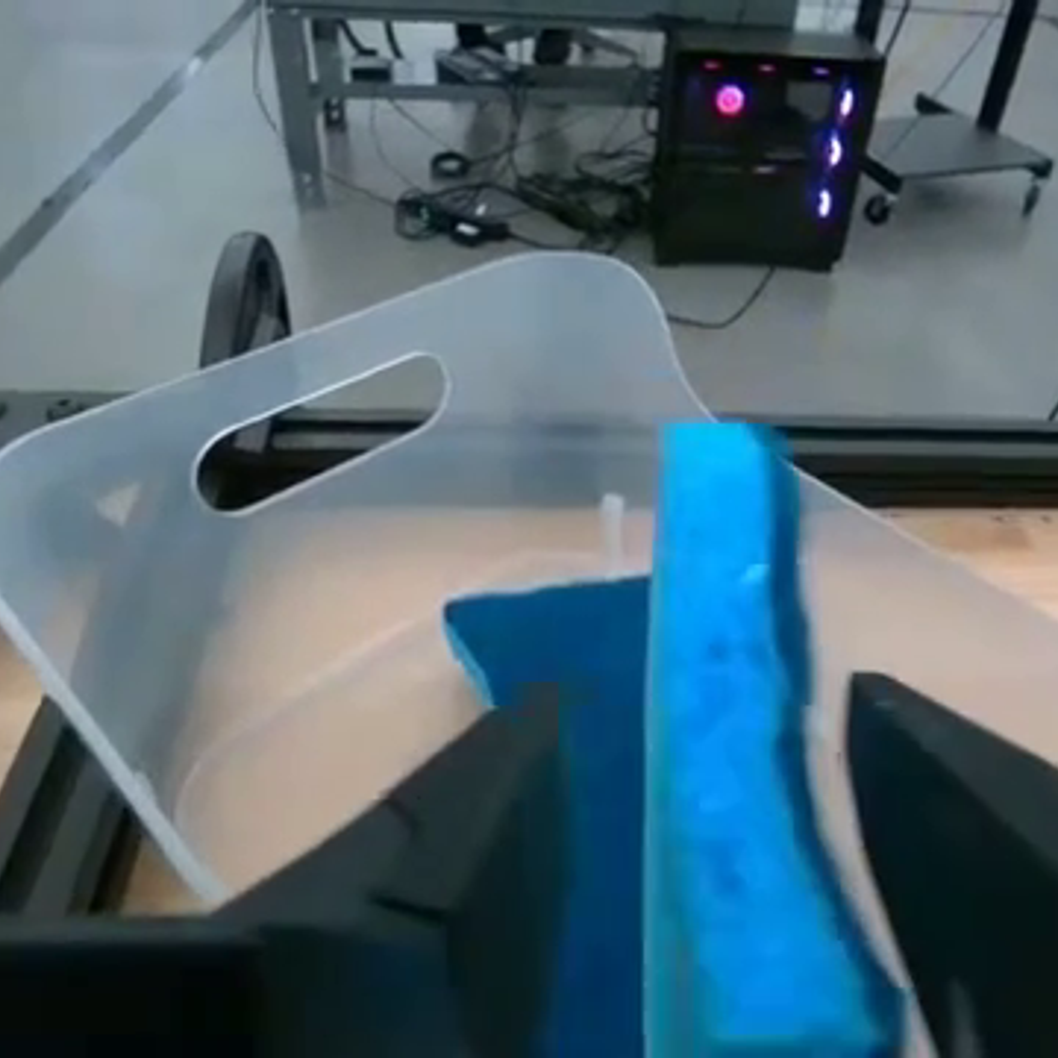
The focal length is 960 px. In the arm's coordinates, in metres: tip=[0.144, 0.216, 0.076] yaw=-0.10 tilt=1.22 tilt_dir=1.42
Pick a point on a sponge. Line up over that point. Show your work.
Sponge: pixel (730, 721)
Going straight down, the gripper lands at: (701, 704)
Error right in the picture ≈ 0.002 m
Error up in the picture ≈ -0.007 m
Picture right, in the arm's axes = (cos(yaw), sin(yaw)) = (cos(-0.10), sin(-0.10)) = (0.995, -0.100)
Picture up, in the arm's axes = (-sin(yaw), cos(yaw)) = (0.100, 0.995)
Move = error right × picture right + error up × picture up = 0.002 × (0.995, -0.100) + (-0.007) × (0.100, 0.995) = (0.001, -0.007) m
Target = tip + move = (0.144, 0.216) + (0.001, -0.007) = (0.145, 0.209) m
Length of the move = √(0.001² + (-0.007)²) = 0.007 m
Already lined up (within 0.02 m)? 0.007 < 0.02, so yes
